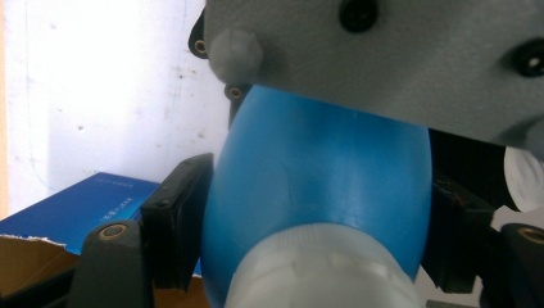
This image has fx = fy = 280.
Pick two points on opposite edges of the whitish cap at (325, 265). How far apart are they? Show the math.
True size ≈ 3.2 cm
Endpoints: (239, 265), (398, 265)
Size in pixels = 398 - 239 = 159 px
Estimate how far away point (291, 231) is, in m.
0.061
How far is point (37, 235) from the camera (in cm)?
23.0
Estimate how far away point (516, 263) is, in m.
0.060
